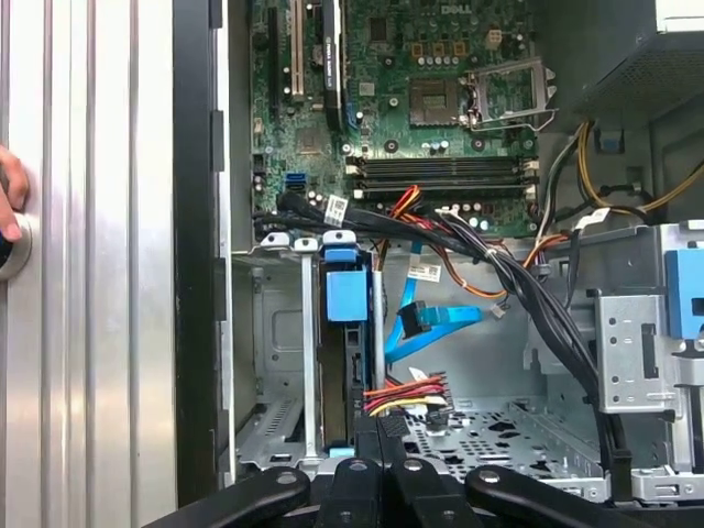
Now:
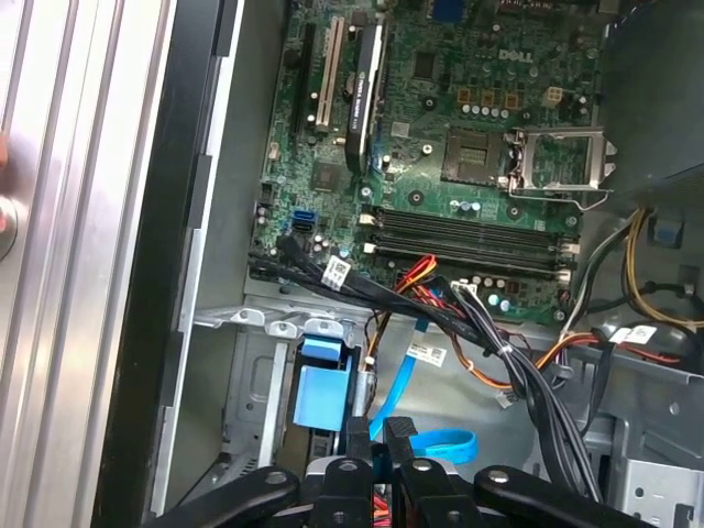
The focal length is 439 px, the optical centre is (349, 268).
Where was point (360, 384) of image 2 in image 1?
[376, 282]
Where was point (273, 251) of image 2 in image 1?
[274, 212]
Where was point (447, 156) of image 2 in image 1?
[412, 106]
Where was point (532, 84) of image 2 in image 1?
[475, 31]
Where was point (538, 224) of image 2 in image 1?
[500, 152]
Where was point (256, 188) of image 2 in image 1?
[249, 160]
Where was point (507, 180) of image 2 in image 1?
[467, 118]
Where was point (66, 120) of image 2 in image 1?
[60, 130]
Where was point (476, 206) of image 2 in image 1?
[445, 144]
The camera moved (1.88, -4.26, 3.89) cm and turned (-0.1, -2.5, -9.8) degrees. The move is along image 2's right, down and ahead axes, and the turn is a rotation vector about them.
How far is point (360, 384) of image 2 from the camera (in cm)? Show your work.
In image 1: (376, 282)
Lens distortion: small
With the camera's turn undone = (376, 282) rotated by (0.1, 2.5, 9.8) degrees = (392, 287)
Parallax in y = 287 - 384 = -97 px
Pixels from centre = 287 - 268 = 19 px
Depth = (focal length × move down - pixels from centre × move ahead) / parallax = (439 × (-4.26) - 19 × 3.89) / (-97) = (-1870.14 - 73.91) / (-97) = -1944.05 / (-97) = 20.0 cm
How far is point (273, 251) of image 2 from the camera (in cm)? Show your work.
In image 1: (274, 212)
Lens distortion: small
With the camera's turn undone = (274, 212) rotated by (0.1, 2.5, 9.8) degrees = (304, 201)
Parallax in y = 201 - 251 = -50 px
Pixels from centre = 201 - 268 = -67 px
Depth = (focal length × move down - pixels from centre × move ahead) / parallax = (439 × (-4.26) - (-67) × 3.89) / (-50) = (-1870.14 - (-260.63)) / (-50) = -1609.51 / (-50) = 32.2 cm
